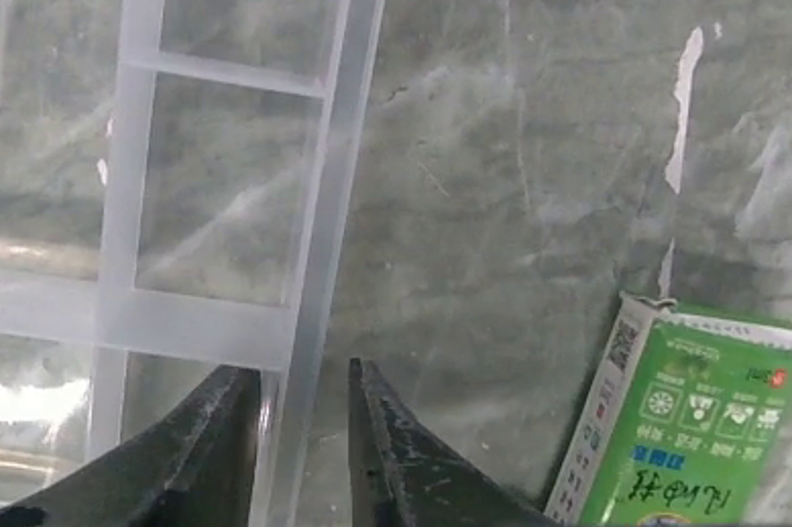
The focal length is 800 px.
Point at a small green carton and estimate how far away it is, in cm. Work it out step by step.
Position in the image: (695, 385)
Endpoints: (592, 391), (768, 454)
Apparent size = √((768 − 592)² + (454 − 391)²) = 187 px
True size ≈ 3.5 cm
Depth = focal length × true size / apparent size = 800 × 3.5 / 187 = 15.0 cm
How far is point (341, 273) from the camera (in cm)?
15.7
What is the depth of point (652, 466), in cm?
15.1
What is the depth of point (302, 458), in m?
0.168
